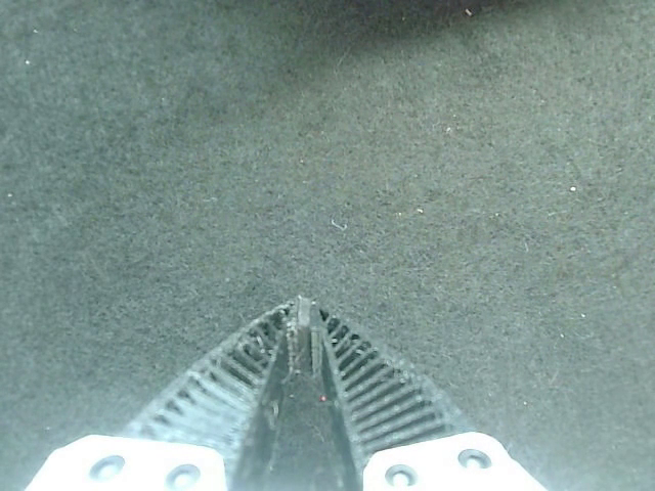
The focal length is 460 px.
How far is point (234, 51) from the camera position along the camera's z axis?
6.21 inches

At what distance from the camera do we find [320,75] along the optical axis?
15.5 cm

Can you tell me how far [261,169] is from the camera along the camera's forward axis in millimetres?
154

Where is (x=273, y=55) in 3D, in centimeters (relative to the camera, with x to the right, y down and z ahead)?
(-1.6, -6.2, 15.7)

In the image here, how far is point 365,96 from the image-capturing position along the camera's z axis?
15.4cm

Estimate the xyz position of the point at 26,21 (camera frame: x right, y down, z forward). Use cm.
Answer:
(-10.5, -7.7, 16.5)

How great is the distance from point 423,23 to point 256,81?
59 mm

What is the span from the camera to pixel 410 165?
0.15 metres

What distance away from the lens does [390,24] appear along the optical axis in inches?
6.13

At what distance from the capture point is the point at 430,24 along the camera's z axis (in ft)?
0.51

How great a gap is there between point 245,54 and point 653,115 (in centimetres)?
13.3

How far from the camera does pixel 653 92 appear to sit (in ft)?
0.48

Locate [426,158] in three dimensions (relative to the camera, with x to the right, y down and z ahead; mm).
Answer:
(34, -26, 151)

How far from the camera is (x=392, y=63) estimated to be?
154 mm
